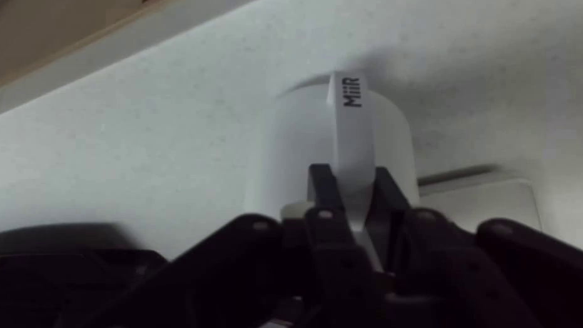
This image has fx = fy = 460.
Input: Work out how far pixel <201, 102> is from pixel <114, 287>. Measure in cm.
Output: 21.9
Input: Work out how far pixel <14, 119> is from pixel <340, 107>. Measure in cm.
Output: 23.5
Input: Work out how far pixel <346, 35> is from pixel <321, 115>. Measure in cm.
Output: 4.5
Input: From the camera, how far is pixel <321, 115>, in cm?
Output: 20.9
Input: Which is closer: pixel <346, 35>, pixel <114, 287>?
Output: pixel <346, 35>
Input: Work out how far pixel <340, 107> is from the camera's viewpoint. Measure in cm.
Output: 18.9
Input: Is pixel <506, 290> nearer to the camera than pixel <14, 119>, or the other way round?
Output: pixel <506, 290>
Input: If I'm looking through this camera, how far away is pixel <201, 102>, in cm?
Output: 26.9
